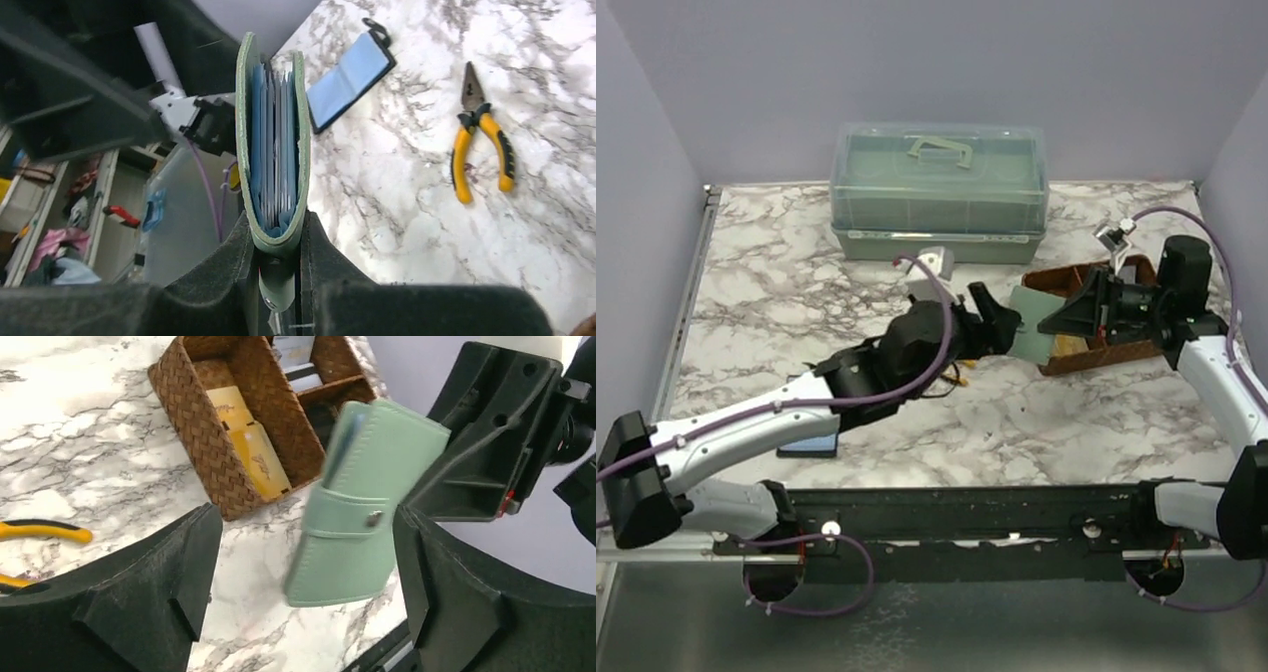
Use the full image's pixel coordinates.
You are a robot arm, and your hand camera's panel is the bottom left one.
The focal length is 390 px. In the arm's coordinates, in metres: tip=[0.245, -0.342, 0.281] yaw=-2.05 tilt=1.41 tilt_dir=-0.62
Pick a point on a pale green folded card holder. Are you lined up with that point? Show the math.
Pale green folded card holder: at (356, 511)
Where the gripper would land, going straight down: (109, 601)
Error right in the picture ~ 0.035 m
Error up in the picture ~ 0.014 m
Picture right, in the arm's axes = (cos(yaw), sin(yaw)) = (cos(-2.05), sin(-2.05)) = (-0.461, -0.887)
Picture up, in the arm's axes = (-sin(yaw), cos(yaw)) = (0.887, -0.461)
Move = error right * picture right + error up * picture up = 0.035 * (-0.461, -0.887) + 0.014 * (0.887, -0.461) = (-0.004, -0.037) m
Target = tip + move = (0.245, -0.342) + (-0.004, -0.037) = (0.241, -0.379) m
Distance to move = sqrt((-0.004)**2 + (-0.037)**2) = 0.037 m
Lined up (within 0.02 m)? 0.037 >= 0.02, so no
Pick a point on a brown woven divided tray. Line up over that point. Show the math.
Brown woven divided tray: at (206, 435)
Where the gripper would land, going straight down: (109, 601)
Error right in the picture ~ 0.039 m
Error up in the picture ~ 0.153 m
Picture right, in the arm's axes = (cos(yaw), sin(yaw)) = (cos(-2.05), sin(-2.05)) = (-0.461, -0.887)
Picture up, in the arm's axes = (-sin(yaw), cos(yaw)) = (0.887, -0.461)
Move = error right * picture right + error up * picture up = 0.039 * (-0.461, -0.887) + 0.153 * (0.887, -0.461) = (0.118, -0.105) m
Target = tip + move = (0.245, -0.342) + (0.118, -0.105) = (0.363, -0.447) m
Distance to move = sqrt(0.118**2 + (-0.105)**2) = 0.158 m
Lined up to begin with (within 0.02 m)? 0.158 >= 0.02, so no
